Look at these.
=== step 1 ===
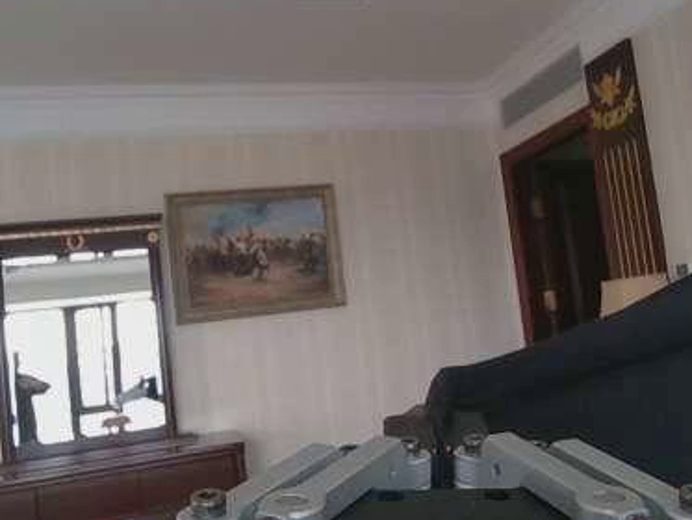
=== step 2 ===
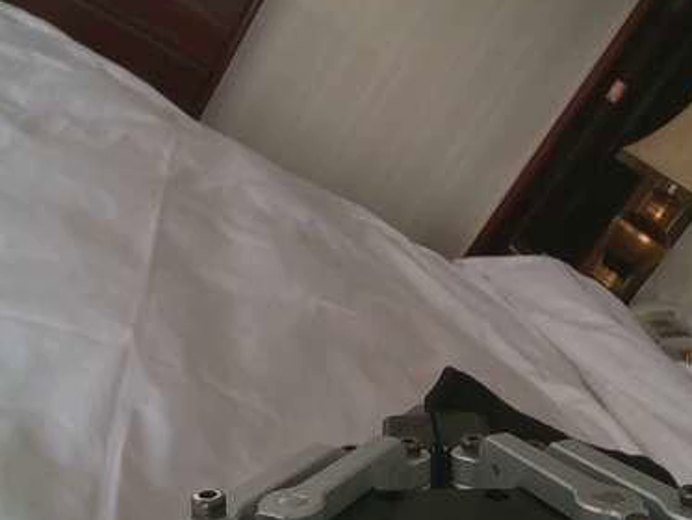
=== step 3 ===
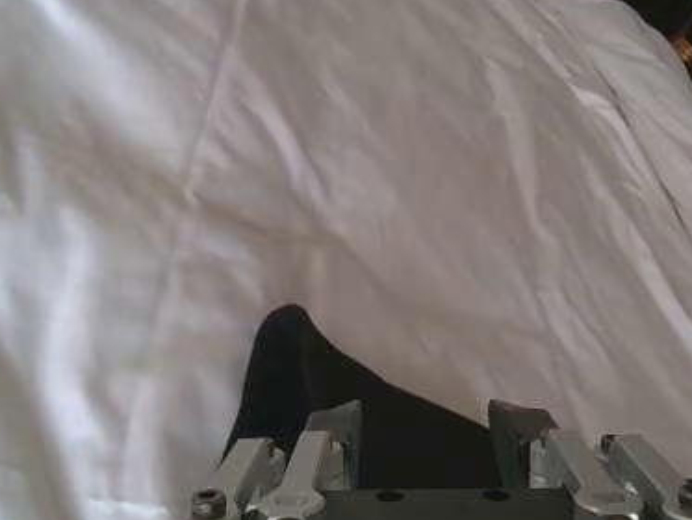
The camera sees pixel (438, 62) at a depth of 0.9 meters.
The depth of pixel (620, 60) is 1.5 meters.
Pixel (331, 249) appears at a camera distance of 0.6 meters.
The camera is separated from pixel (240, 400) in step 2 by 0.6 meters.
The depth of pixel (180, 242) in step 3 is 0.5 meters.
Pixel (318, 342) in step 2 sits 0.8 meters from the camera.
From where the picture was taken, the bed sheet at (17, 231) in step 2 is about 0.6 meters away.
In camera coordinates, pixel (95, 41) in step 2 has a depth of 2.6 meters.
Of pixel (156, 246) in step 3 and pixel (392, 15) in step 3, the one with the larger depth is pixel (392, 15) in step 3.
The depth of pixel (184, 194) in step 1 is 3.5 meters.
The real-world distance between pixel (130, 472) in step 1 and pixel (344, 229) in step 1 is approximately 1.5 meters.
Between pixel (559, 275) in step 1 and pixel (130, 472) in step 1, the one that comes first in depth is pixel (130, 472) in step 1.
